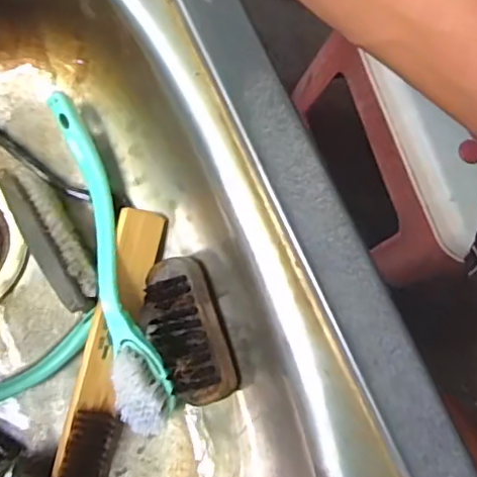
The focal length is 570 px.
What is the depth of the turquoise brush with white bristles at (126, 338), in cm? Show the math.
Edges: (69, 99), (144, 435)
Real span ≈ 24.2 cm
Span in pixels = √((144 − 69)² + (435 − 99)²) = 344 px
Distance = focal length × real span / span in pixels = 570 × 24.2 / 344 = 40.1 cm
